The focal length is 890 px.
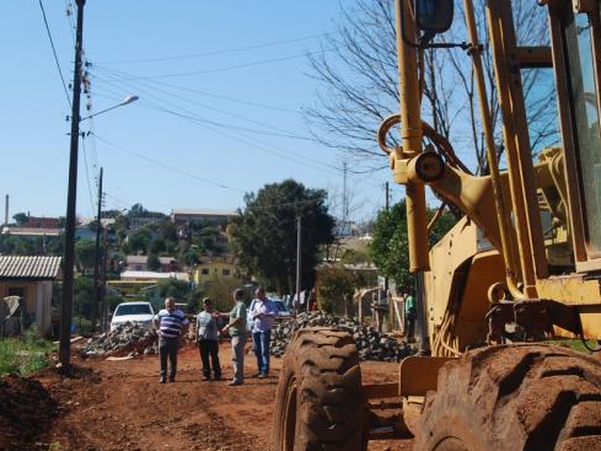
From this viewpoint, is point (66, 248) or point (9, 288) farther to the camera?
point (9, 288)

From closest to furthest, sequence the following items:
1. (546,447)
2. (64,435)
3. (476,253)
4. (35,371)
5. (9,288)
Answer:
(546,447) < (476,253) < (64,435) < (35,371) < (9,288)

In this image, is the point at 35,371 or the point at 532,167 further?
the point at 35,371

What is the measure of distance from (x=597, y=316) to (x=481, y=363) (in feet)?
1.44

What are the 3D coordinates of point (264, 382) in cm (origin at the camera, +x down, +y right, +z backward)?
(333, -75, -1888)

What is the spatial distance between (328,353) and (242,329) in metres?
13.0

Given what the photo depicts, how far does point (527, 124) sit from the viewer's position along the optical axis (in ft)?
11.8

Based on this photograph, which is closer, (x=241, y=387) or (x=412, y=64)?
(x=412, y=64)

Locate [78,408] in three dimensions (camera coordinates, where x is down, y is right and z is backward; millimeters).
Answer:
(3055, -3711, -14866)

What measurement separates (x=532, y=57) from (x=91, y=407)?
42.0 ft

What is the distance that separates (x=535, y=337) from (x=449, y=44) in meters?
1.38

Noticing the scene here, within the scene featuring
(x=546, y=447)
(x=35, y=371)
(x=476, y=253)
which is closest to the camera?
(x=546, y=447)

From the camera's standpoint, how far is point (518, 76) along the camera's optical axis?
3620 mm

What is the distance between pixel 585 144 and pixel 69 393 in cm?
1548

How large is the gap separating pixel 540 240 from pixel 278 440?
360cm

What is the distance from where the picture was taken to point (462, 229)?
6.07 m

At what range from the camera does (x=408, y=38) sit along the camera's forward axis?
4815mm

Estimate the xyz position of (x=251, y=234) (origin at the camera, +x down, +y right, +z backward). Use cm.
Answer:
(58, -332, -6014)

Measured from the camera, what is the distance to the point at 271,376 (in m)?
20.6

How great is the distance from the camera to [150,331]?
32.7 m

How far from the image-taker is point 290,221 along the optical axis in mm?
59403

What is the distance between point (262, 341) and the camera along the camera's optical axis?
1943 cm

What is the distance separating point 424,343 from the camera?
22.1ft
